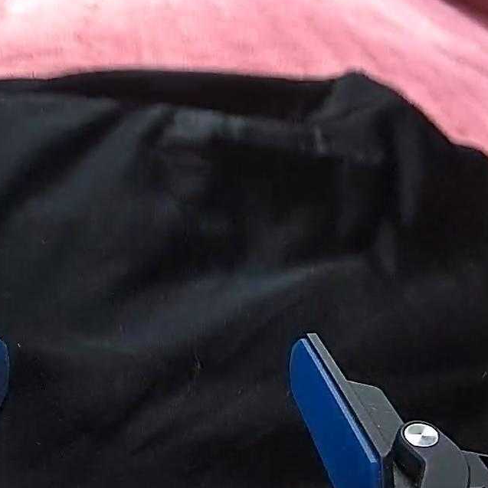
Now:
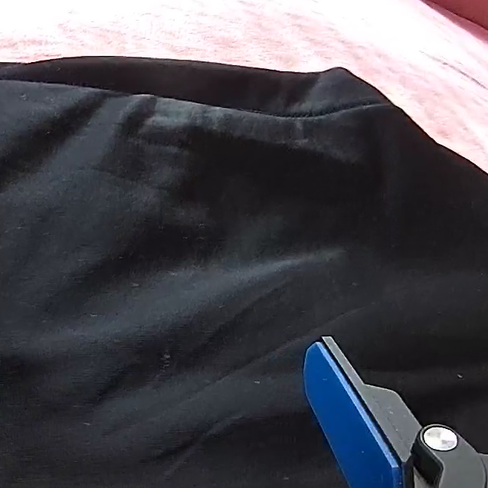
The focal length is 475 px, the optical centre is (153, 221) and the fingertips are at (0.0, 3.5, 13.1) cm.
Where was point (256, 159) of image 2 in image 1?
[276, 168]
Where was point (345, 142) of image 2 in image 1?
[363, 146]
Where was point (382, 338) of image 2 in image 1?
[401, 342]
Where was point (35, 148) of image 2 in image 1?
[56, 162]
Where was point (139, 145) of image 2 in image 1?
[160, 156]
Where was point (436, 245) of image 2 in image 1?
[458, 246]
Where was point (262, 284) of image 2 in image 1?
[287, 293]
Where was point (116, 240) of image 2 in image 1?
[140, 251]
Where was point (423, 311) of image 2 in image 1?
[447, 311]
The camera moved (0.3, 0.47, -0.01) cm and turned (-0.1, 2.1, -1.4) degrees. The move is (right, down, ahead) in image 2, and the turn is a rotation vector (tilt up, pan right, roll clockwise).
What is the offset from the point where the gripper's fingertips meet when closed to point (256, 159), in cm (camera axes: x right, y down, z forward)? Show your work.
In image 1: (276, 168)
Lens distortion: small
Without the rotation = (276, 168) rotated by (0.1, -2.1, 1.4) degrees = (259, 170)
Disparity in y = 170 - 159 = 11 px
Pixels from centre = 170 - 221 = -51 px
Depth = (focal length * move down - pixels from centre * move ahead) / disparity = (475 * 0.47 - (-51) * (-0.01)) / 11 = (223.25 - 0.51) / 11 = 222.74 / 11 = 20.2 cm
Right of the camera = (x - centre x) * depth / focal length = (256 - 153) * 20.2 / 475 = 4.4 cm
Down from the camera = (y - centre y) * depth / focal length = (159 - 221) * 20.2 / 475 = -2.6 cm
Offset = (right, down, depth) - fingertips = (4.4, -2.6, 20.2) - (0.0, 3.5, 13.1) = (4.4, -6.1, 7.1) cm
Is that point where the fingertips would close? no
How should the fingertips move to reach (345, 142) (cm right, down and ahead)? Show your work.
In image 1: (363, 146)
Lens distortion: too large to triangulate
Depth by eye ~ 20.6 cm
Right of the camera ~ 9.0 cm
Down from the camera ~ -3.7 cm
Offset = (right, down, depth) - fingertips = (9.0, -3.7, 20.6) - (0.0, 3.5, 13.1) = (9.0, -7.2, 7.5) cm
Is that point where the fingertips would close? no
